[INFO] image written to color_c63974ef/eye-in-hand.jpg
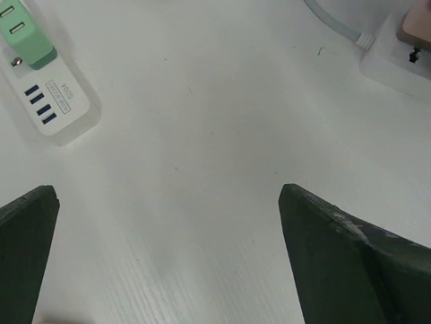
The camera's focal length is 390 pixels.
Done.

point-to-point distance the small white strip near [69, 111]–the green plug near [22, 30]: 71 millimeters.
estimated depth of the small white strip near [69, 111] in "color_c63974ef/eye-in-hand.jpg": 308 millimeters.
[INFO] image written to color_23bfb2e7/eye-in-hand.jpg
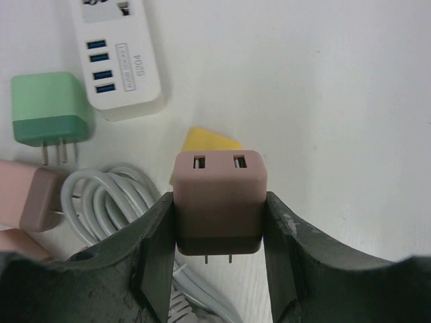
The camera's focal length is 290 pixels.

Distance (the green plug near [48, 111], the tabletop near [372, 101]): 254 millimeters.
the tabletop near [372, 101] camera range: 248 millimeters.
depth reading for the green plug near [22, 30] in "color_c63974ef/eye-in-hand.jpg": 274 millimeters.
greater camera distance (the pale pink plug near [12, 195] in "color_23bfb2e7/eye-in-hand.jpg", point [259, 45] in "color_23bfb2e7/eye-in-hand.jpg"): Point [259, 45] in "color_23bfb2e7/eye-in-hand.jpg".
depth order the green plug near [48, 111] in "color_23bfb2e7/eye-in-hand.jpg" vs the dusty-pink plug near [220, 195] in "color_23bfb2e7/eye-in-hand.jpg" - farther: The green plug.
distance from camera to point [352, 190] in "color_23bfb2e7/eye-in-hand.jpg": 238 millimeters.
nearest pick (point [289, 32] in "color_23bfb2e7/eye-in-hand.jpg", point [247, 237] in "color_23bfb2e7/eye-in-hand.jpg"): Point [247, 237] in "color_23bfb2e7/eye-in-hand.jpg".
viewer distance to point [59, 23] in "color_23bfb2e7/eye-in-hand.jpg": 227 millimeters.
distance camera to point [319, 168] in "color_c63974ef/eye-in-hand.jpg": 334 millimeters.
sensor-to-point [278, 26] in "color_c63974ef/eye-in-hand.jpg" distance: 360 millimeters.
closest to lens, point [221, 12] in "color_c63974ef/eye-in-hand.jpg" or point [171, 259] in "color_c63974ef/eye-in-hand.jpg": Point [171, 259] in "color_c63974ef/eye-in-hand.jpg".
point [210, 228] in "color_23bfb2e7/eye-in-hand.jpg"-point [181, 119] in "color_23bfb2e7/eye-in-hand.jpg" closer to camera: Point [210, 228] in "color_23bfb2e7/eye-in-hand.jpg".
